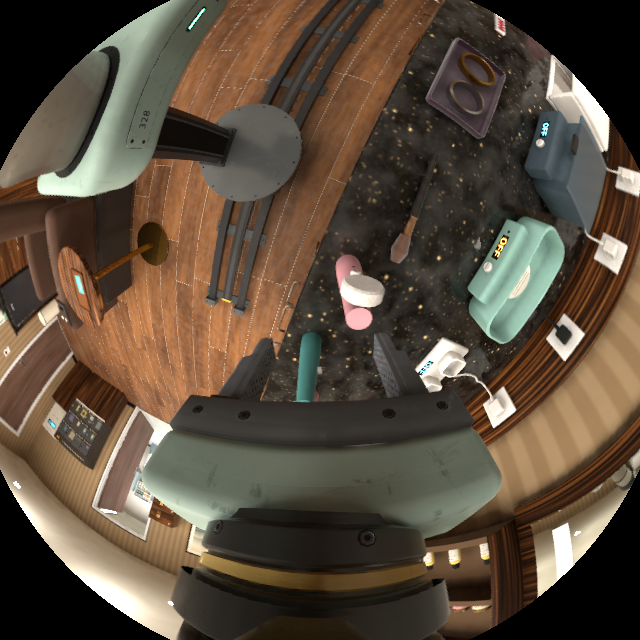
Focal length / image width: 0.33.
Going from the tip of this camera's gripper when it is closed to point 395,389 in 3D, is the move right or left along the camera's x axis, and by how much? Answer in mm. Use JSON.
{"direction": "right", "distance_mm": 36}

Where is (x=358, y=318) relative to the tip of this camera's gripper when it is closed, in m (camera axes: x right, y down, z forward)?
(0.032, -0.022, 0.029)

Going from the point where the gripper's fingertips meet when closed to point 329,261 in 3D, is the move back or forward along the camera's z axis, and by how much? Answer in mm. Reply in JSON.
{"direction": "forward", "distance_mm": 142}

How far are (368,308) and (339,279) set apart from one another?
0.076 metres

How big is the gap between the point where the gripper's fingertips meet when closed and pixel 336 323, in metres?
0.206

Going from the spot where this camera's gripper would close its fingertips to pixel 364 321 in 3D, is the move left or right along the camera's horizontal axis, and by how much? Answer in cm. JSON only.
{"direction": "right", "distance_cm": 3.8}

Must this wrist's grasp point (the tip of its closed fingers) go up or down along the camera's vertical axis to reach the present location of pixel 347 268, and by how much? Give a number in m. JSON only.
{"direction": "up", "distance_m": 0.084}

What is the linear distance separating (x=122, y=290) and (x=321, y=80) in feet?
5.741

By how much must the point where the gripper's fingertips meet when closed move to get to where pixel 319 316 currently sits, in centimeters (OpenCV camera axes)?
(-0.4, -2.7, 19.7)

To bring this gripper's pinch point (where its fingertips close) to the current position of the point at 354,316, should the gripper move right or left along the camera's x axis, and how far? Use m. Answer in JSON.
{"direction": "right", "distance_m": 0.028}

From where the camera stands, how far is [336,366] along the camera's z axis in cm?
42.7

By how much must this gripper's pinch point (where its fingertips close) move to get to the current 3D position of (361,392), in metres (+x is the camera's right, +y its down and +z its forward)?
(0.095, 0.150, 0.314)

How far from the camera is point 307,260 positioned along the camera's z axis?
1.076 metres

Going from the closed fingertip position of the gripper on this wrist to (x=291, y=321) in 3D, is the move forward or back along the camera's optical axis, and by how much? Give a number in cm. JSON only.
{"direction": "forward", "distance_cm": 20.6}

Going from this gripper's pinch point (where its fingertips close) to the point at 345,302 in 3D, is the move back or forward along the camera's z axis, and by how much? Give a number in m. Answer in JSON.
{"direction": "forward", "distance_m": 0.043}

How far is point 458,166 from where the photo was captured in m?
0.203

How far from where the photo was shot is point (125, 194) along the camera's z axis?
73.1 centimetres

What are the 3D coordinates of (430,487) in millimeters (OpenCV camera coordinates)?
(27, 41, 36)

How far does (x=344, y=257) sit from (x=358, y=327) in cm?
13.3

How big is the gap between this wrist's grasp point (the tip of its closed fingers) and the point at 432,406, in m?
0.106
